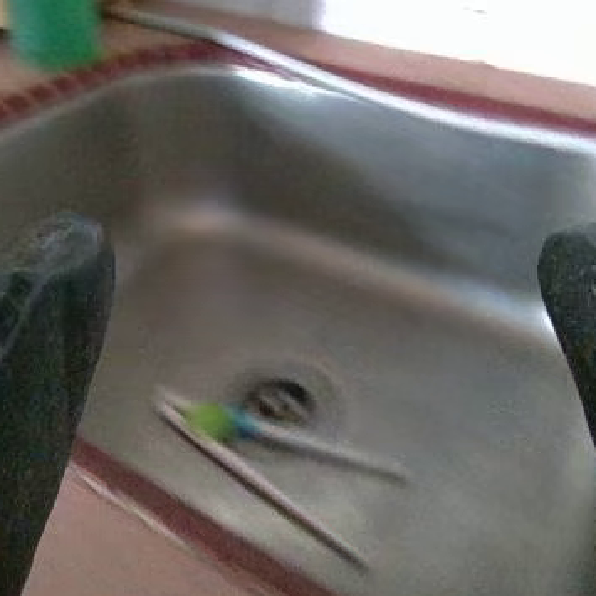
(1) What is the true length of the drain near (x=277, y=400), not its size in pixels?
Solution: 4.6 cm
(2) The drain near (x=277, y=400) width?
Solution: 3.0 cm
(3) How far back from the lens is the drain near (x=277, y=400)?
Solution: 43.2 cm
